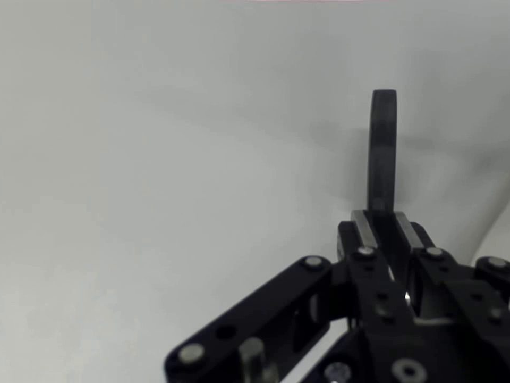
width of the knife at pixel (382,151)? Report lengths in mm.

12 mm

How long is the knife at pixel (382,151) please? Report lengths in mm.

53 mm

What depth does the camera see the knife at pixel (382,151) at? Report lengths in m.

0.160 m

